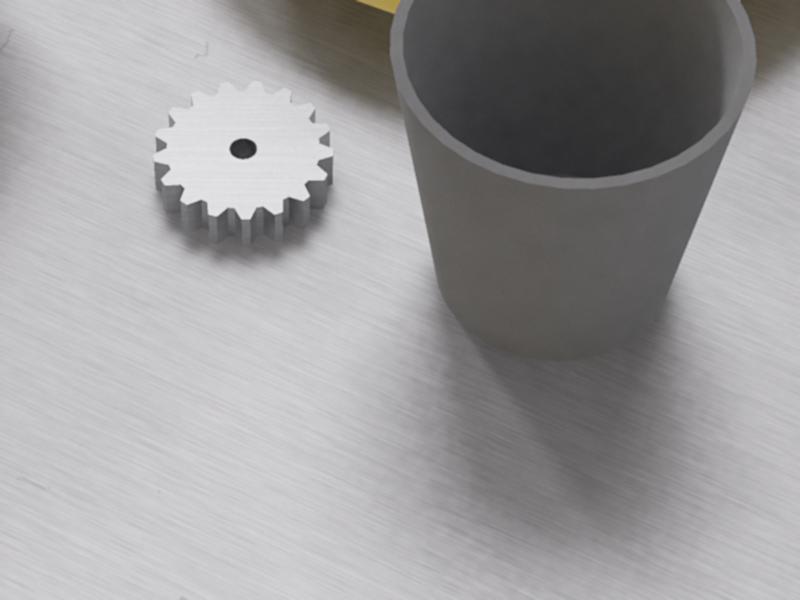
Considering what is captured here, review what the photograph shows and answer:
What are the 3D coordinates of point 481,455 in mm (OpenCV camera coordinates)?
(20, 38, 807)

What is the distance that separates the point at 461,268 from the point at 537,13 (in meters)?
0.068

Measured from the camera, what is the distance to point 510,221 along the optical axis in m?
0.769

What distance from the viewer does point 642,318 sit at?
0.822m

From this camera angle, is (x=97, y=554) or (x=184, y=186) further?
(x=184, y=186)

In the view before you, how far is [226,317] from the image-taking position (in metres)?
0.831

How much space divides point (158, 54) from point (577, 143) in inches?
4.67

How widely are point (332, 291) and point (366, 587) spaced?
89mm

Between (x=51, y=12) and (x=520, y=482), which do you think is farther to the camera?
(x=51, y=12)

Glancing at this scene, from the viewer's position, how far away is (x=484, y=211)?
0.771 meters

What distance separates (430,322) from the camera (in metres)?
0.831

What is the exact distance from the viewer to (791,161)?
86.5 centimetres

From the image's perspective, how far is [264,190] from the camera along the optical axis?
0.841m

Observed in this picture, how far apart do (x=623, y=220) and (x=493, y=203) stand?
3.0 centimetres

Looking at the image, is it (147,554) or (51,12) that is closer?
(147,554)

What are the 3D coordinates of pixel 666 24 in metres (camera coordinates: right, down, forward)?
(0.065, -0.068, 0.810)

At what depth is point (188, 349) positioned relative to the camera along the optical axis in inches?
32.46
